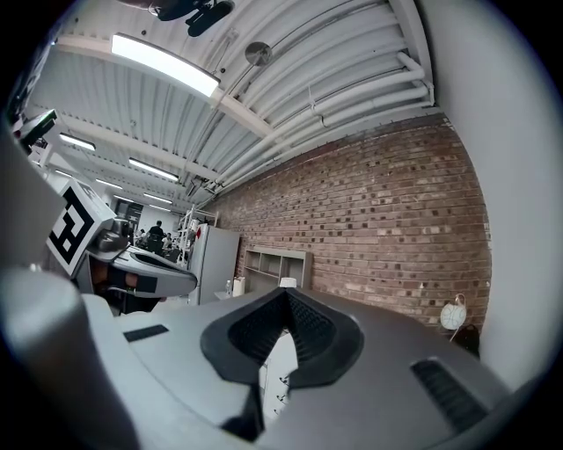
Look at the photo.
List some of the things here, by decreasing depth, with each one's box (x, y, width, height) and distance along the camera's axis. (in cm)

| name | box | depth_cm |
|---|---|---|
| gray refrigerator | [188, 224, 51, 81] | 160.8 |
| gray shelf unit | [243, 246, 69, 46] | 138.8 |
| white paper roll | [232, 277, 13, 20] | 129.5 |

